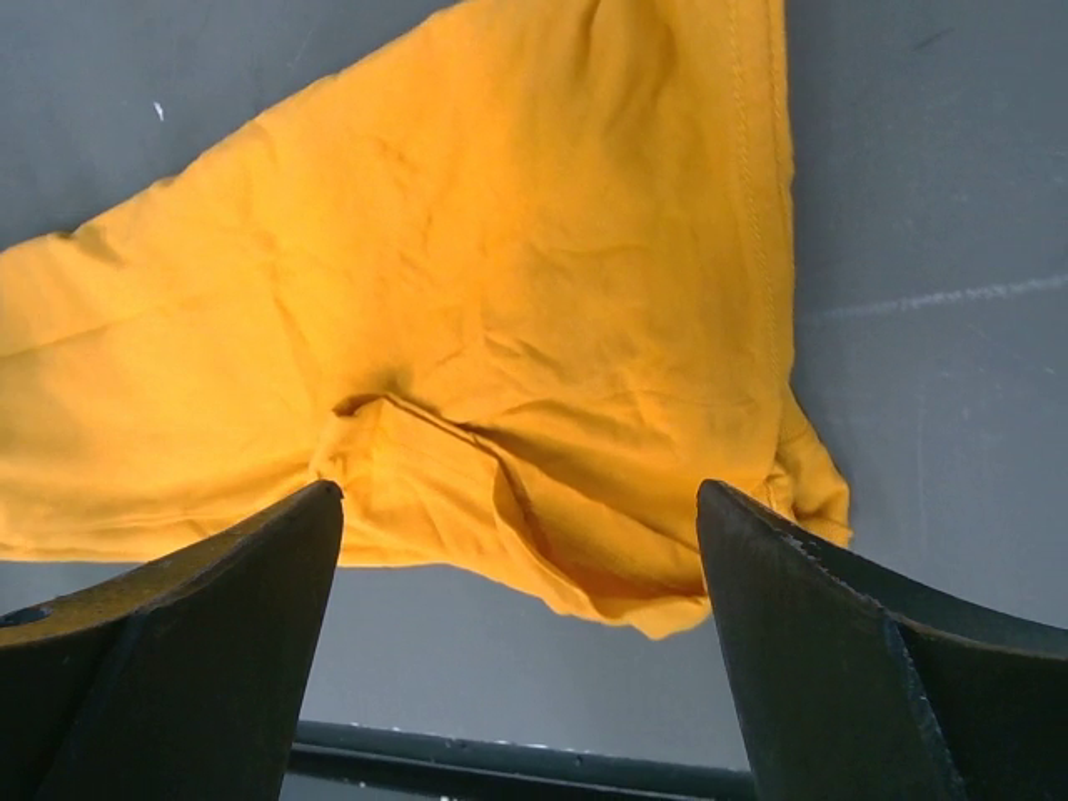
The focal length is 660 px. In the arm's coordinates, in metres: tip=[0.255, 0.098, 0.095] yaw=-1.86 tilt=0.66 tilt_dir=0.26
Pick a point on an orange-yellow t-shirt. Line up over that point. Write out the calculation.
Orange-yellow t-shirt: at (476, 284)
Going straight down, the gripper lands at: (595, 411)
Gap right in the picture: about -0.041 m
Gap up in the picture: about 0.037 m
Picture right, in the arm's axes = (cos(yaw), sin(yaw)) = (cos(-1.86), sin(-1.86)) = (-0.285, -0.958)
Picture up, in the arm's axes = (-sin(yaw), cos(yaw)) = (0.958, -0.285)
Move = gap right * picture right + gap up * picture up = -0.041 * (-0.285, -0.958) + 0.037 * (0.958, -0.285) = (0.047, 0.029) m
Target = tip + move = (0.255, 0.098) + (0.047, 0.029) = (0.302, 0.127) m
Distance to move = sqrt(0.047^2 + 0.029^2) = 0.055 m
Already lined up (within 0.02 m)? 0.055 >= 0.02, so no
